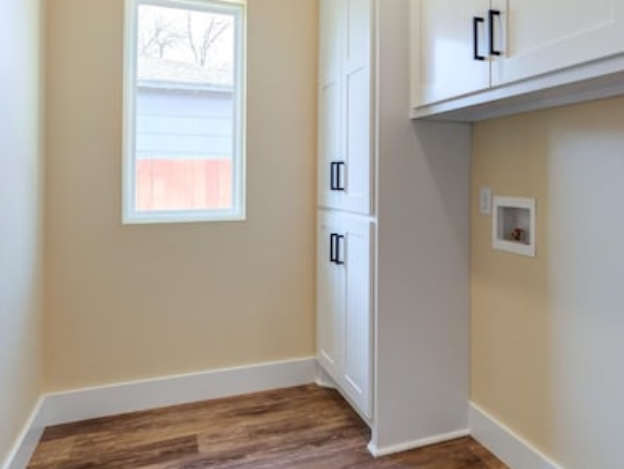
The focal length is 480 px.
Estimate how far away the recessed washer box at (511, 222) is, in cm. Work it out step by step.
Endpoints: (514, 196), (514, 253)
True span ≈ 24.4 cm
Span in pixels = 253 - 196 = 57 px
Depth = focal length · true span / span in pixels = 480 · 24.4 / 57 = 205.5 cm
